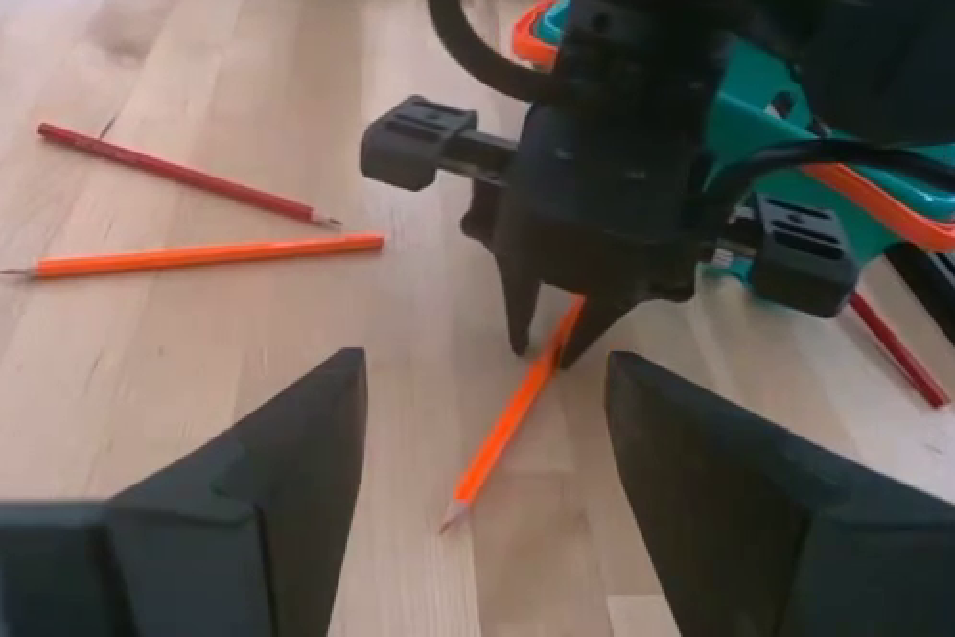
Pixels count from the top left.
Q1. If a laser pointer's dot moved from the orange pencil near column 516, row 417 to the red pencil near column 894, row 348 on a screen displaying this picture, would it travel right or left?
A1. Right

Q2. If the red pencil near column 894, row 348 stays put and the orange pencil near column 516, row 417 is nudged so they touch, which way is the orange pencil near column 516, row 417 nudged, right or left, as the camera sees it?
A2. Right

